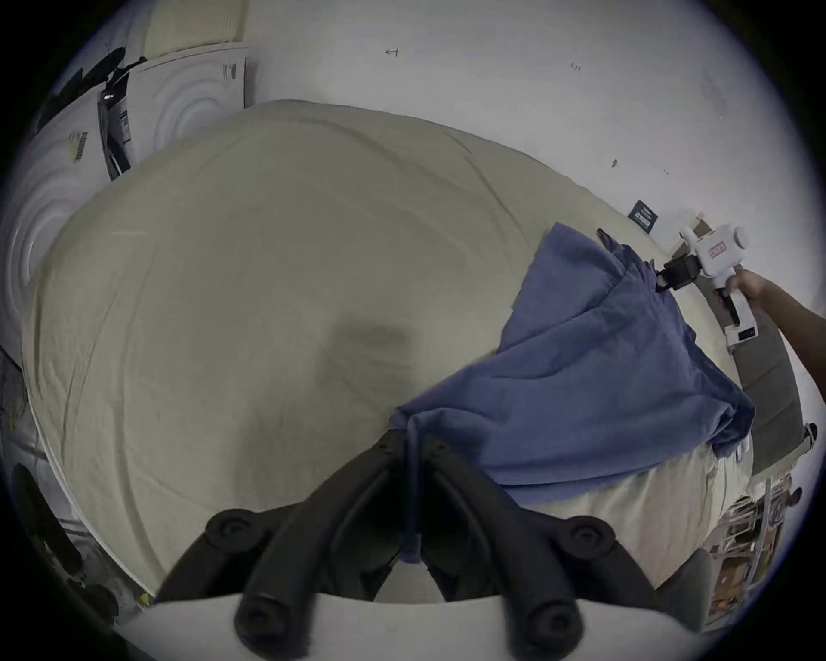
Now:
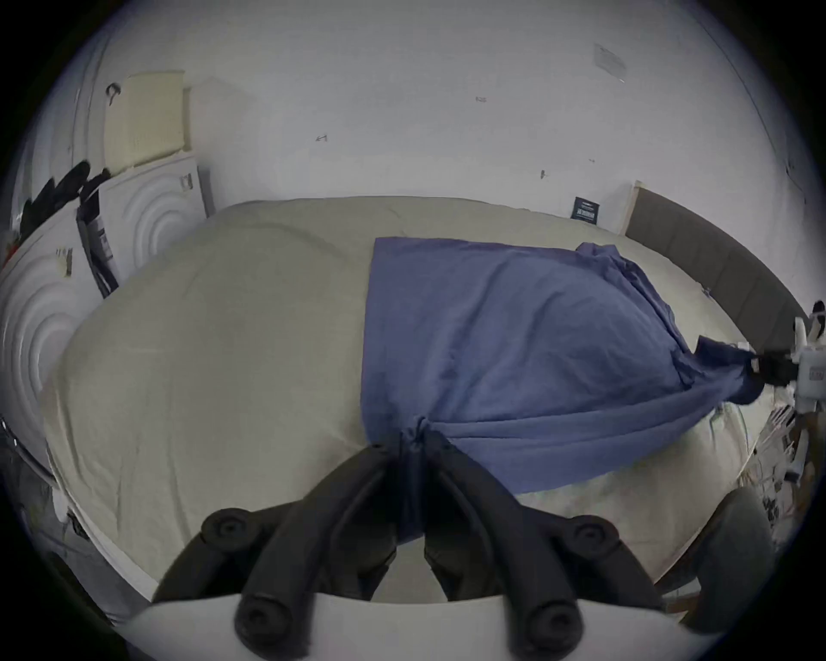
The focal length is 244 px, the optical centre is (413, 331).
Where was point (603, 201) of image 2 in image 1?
[663, 215]
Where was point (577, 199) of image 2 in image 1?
[639, 202]
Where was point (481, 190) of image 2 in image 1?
[548, 154]
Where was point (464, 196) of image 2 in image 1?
[528, 154]
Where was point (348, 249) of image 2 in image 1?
[402, 157]
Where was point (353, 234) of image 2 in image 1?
[410, 146]
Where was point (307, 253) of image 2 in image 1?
[352, 150]
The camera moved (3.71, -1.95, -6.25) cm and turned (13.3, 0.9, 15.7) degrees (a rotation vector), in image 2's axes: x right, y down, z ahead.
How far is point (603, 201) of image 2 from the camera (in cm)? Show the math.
Match in image 1: (663, 215)
Lens distortion: too large to triangulate
Depth by eye ≈ 91.5 cm
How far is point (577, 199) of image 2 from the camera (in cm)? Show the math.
Match in image 1: (639, 202)
Lens distortion: too large to triangulate
Depth by eye ≈ 92.9 cm
